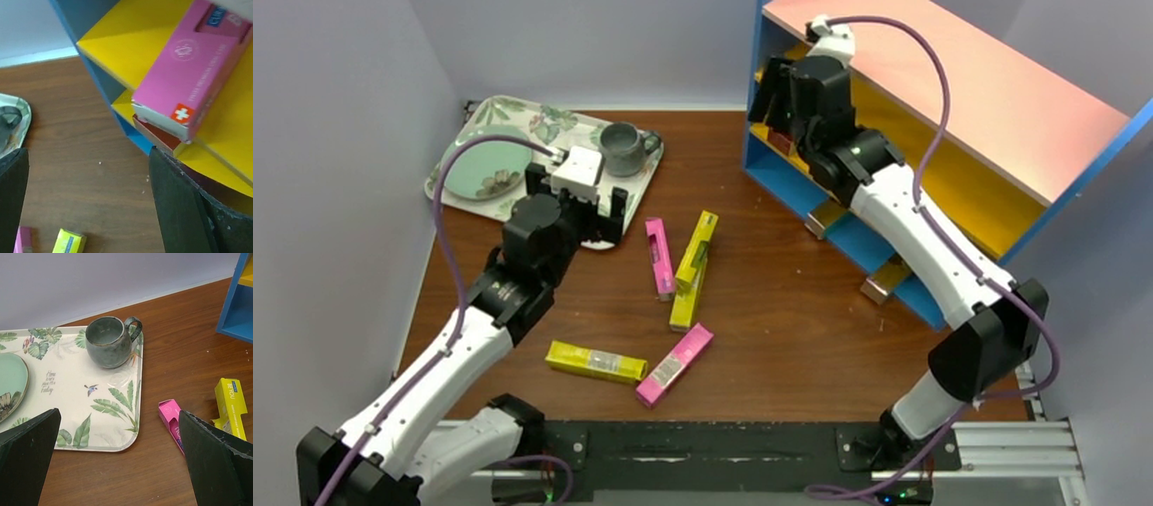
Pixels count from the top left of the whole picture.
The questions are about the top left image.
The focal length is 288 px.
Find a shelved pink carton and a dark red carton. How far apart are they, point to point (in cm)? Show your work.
Shelved pink carton: at (194, 71), depth ≈ 16.5 cm
Dark red carton: at (157, 138), depth ≈ 28.8 cm
Difference in the image plane ≈ 4.8 cm
Depth difference = 28.8 - 16.5 = 12.3 cm
Straight-line distance = √(difference in the image plane² + depth difference²) = √(4.8² + 12.3²) = 13.2 cm
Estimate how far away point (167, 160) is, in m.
0.12
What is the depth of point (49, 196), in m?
0.49
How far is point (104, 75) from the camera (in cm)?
30.3
